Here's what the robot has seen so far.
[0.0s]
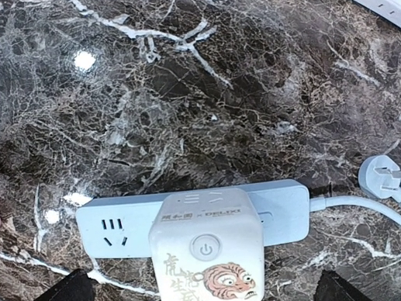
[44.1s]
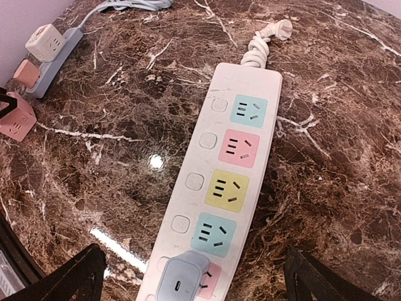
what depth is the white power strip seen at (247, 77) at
~22.4 cm
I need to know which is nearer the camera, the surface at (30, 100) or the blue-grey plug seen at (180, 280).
the blue-grey plug seen at (180, 280)
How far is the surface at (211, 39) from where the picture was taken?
~29.7 cm
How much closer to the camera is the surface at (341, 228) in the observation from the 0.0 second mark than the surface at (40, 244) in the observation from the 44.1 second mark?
3.2 cm
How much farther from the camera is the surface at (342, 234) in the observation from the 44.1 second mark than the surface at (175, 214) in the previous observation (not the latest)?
4.4 cm
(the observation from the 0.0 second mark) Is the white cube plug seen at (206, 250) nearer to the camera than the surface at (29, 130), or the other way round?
the white cube plug seen at (206, 250)
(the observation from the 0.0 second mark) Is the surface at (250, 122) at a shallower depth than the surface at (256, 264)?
no
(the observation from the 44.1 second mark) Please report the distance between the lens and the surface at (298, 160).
~21.3 cm
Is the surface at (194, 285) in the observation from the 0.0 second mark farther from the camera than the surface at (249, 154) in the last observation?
no
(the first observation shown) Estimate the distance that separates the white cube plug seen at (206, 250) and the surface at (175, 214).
~2.5 cm
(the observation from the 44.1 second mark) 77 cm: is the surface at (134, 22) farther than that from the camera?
no
